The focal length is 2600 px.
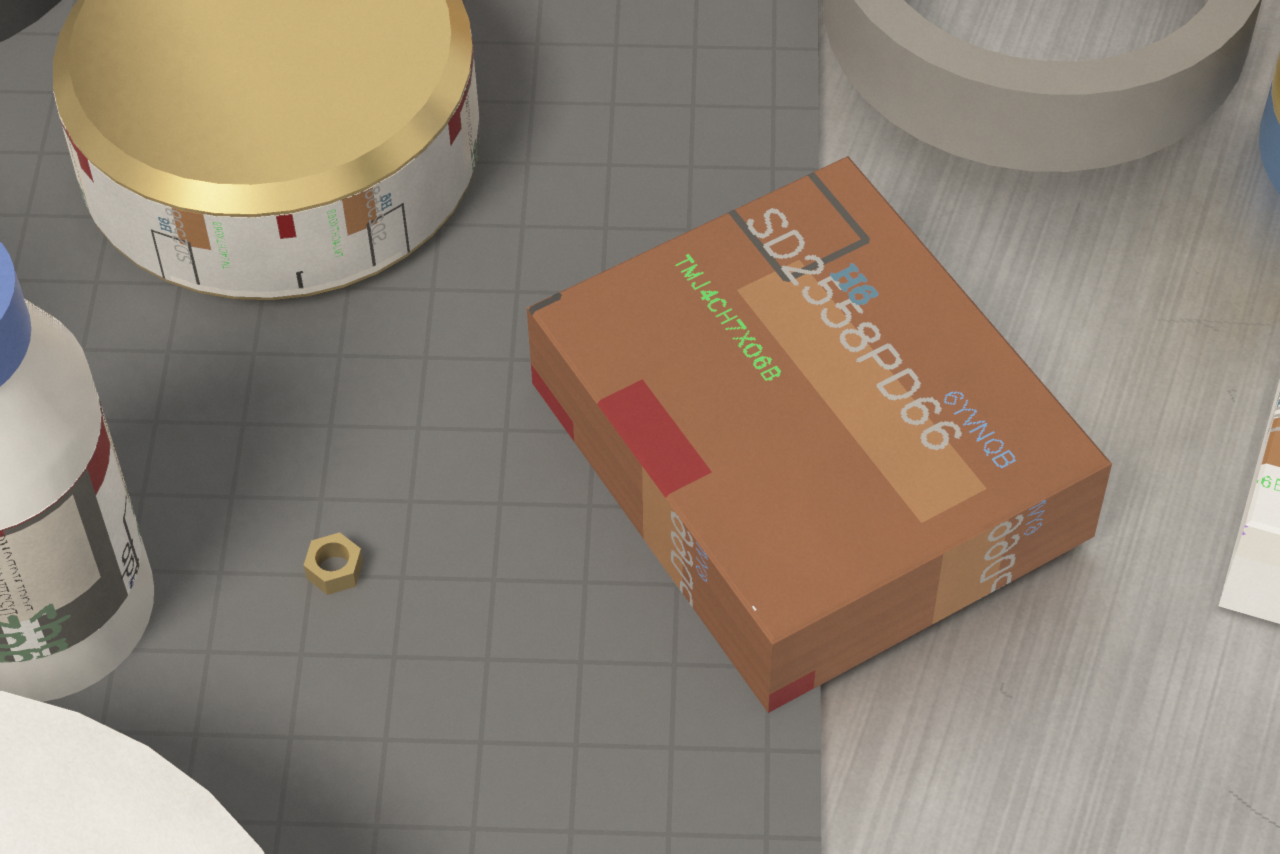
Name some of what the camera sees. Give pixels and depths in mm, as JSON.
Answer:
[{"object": "can", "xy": [268, 135], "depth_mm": 510}, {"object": "box", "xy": [814, 429], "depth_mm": 479}]

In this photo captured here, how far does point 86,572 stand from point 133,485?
0.170 ft

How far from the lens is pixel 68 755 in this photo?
428 millimetres

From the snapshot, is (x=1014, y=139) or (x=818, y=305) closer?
(x=818, y=305)

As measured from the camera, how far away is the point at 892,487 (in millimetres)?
472

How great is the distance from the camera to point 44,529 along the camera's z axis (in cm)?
43.8

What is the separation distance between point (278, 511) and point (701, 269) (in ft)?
0.308

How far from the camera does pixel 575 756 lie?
0.470 metres

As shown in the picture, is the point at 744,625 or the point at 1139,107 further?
the point at 1139,107

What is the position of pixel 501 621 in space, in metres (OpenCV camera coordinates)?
(-0.026, 0.036, 0.487)

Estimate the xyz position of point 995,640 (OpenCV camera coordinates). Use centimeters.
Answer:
(6.6, 4.0, 48.6)

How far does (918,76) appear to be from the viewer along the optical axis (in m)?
0.544

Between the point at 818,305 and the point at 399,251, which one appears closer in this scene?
the point at 818,305

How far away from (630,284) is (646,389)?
25 millimetres

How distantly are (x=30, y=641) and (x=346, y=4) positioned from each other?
0.493ft

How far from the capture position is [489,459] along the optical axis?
0.508 meters

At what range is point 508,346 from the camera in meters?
0.524

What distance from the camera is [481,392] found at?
51.7 centimetres
